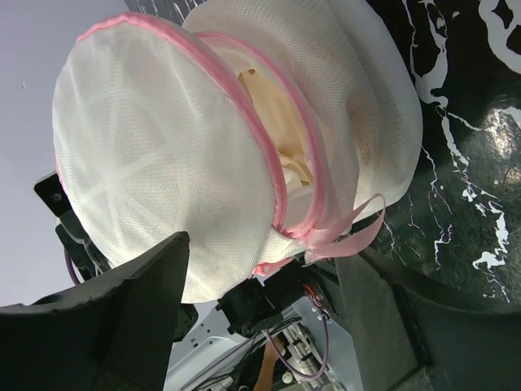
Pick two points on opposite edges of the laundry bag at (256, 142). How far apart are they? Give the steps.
Real span ~ 20.0 cm
Edges: (58, 174), (420, 117)
Span in pixels = sqrt((420 - 58)**2 + (174 - 117)**2) = 366 px
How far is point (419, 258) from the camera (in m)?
0.231
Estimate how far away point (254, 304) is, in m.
0.519
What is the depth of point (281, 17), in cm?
13.0
